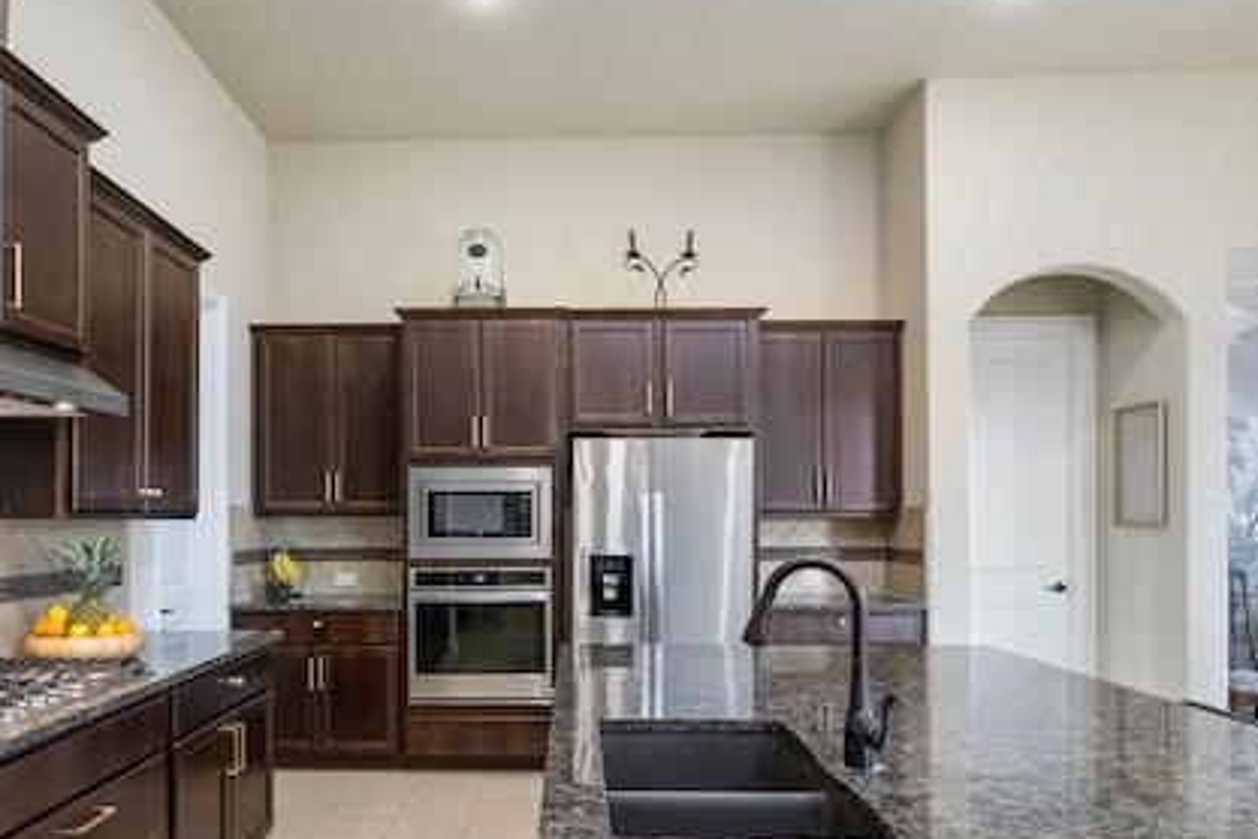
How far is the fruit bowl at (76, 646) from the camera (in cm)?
250.0
